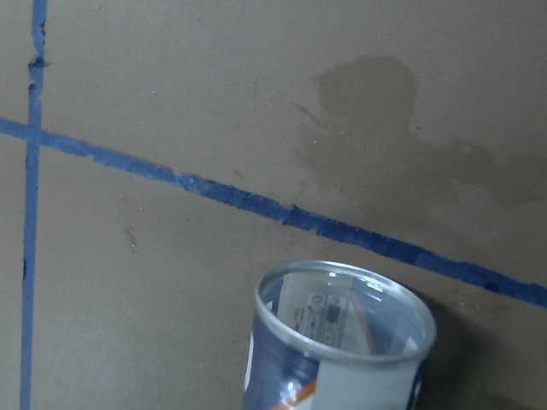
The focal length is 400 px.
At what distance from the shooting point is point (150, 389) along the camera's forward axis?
10.39 inches

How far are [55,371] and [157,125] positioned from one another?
0.204 meters

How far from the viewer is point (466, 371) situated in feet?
0.643

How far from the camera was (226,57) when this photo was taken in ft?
0.655

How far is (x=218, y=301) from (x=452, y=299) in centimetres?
12.6

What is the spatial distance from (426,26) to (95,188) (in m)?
0.200

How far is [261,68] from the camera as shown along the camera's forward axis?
7.70 inches

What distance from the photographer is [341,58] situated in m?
0.183

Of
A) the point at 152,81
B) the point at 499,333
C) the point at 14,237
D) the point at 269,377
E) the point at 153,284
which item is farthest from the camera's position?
the point at 14,237

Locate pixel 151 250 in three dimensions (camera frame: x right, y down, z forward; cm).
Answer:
(-7.4, 2.6, 23.9)

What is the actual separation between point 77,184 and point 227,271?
11.0cm

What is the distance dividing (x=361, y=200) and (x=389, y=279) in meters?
0.041

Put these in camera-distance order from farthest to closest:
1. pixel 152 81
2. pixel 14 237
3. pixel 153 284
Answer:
pixel 14 237 → pixel 153 284 → pixel 152 81

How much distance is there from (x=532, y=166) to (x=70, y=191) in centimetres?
25.1

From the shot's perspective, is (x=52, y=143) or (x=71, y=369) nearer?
(x=52, y=143)

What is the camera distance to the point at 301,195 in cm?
20.3

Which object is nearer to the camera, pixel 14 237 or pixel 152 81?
pixel 152 81

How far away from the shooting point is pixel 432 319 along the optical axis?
0.181m

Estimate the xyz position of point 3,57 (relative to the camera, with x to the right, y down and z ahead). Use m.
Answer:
(-0.166, -0.092, 0.243)

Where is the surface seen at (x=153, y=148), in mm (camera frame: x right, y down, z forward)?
(-68, -33, 224)

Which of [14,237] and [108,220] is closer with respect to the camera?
[108,220]

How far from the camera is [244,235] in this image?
0.218m

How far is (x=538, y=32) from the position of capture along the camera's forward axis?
158mm
